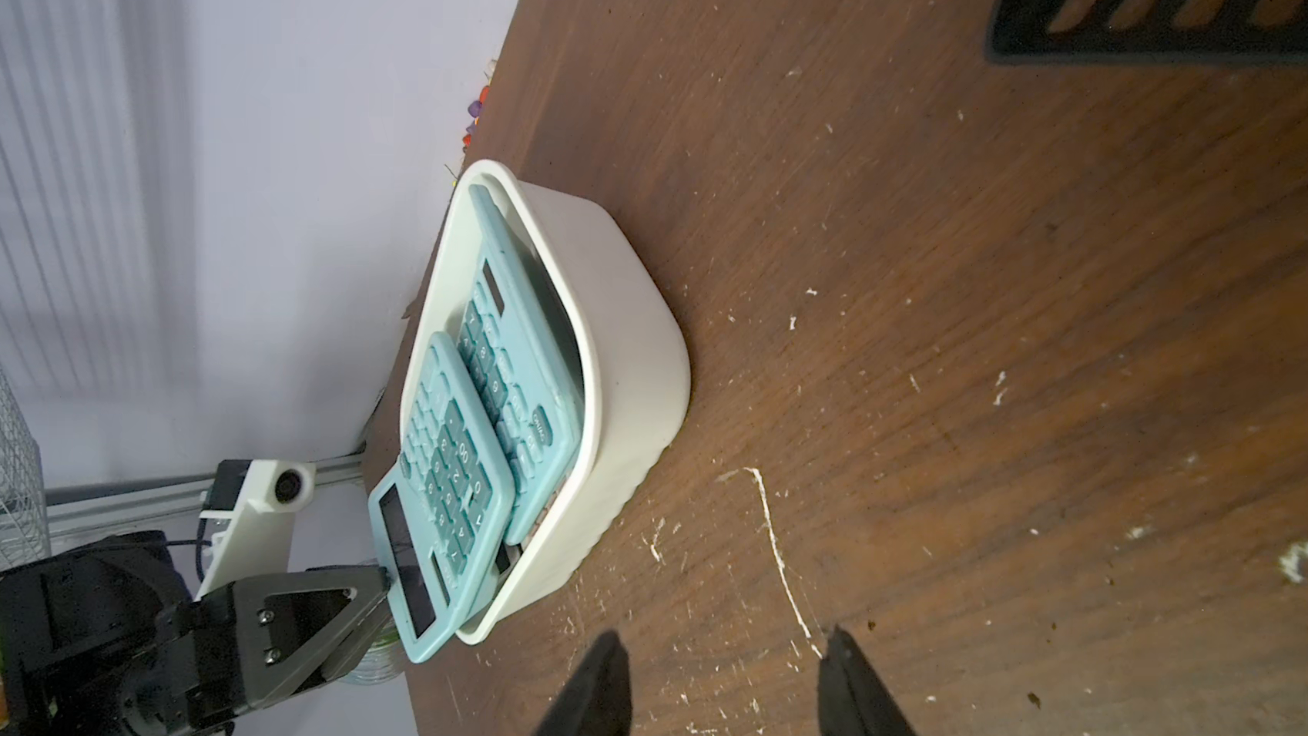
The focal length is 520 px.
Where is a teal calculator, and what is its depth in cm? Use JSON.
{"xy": [444, 496], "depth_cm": 28.9}
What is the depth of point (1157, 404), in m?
0.132
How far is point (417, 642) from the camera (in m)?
0.308
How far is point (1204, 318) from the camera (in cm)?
12.5
